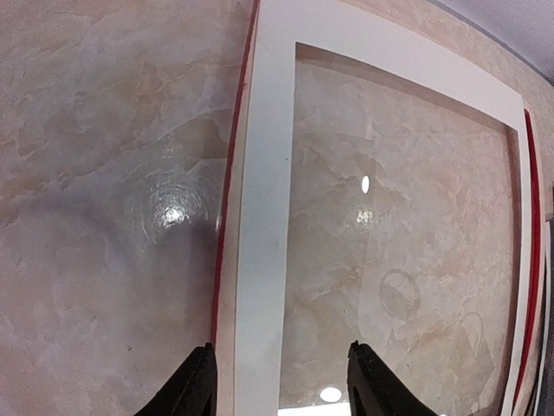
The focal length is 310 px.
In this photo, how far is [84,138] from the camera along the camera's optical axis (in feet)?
0.471

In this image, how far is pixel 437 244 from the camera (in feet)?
0.688

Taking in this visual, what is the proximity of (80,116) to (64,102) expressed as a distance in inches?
0.62

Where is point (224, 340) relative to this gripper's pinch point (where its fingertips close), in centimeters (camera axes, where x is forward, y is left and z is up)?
(6.3, 3.1, -2.2)

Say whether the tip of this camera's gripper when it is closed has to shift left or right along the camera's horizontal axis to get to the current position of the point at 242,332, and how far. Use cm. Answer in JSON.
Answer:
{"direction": "left", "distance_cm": 2.1}

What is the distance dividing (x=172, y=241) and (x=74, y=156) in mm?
74

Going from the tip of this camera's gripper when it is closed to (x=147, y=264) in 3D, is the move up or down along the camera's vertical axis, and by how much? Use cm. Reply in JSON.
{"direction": "up", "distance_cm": 2.1}

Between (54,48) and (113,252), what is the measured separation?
0.137m

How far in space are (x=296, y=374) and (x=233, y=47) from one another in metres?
0.207

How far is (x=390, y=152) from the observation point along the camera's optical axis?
8.01 inches

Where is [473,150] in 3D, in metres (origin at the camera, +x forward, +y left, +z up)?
(0.237, -0.179, 0.053)

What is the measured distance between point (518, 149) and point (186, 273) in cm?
35.7

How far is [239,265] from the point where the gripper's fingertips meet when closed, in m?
0.076

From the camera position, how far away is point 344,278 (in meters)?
0.183

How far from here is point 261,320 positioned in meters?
0.164

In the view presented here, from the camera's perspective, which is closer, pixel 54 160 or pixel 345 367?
pixel 54 160

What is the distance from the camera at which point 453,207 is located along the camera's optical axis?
0.219m

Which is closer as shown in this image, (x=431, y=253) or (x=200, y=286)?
(x=200, y=286)

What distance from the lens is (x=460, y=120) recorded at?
0.235 m

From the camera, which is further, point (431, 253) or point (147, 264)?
point (431, 253)

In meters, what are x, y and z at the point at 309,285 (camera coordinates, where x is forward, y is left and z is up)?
(0.175, -0.019, -0.045)

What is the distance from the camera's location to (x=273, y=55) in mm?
183

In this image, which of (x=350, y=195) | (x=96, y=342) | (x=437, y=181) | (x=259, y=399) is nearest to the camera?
(x=96, y=342)

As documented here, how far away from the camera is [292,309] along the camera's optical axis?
0.559 feet

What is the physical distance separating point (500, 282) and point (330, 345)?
0.194m

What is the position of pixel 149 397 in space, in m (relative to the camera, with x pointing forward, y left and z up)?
(0.139, 0.072, -0.106)

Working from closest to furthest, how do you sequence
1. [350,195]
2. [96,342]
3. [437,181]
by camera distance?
[96,342], [350,195], [437,181]
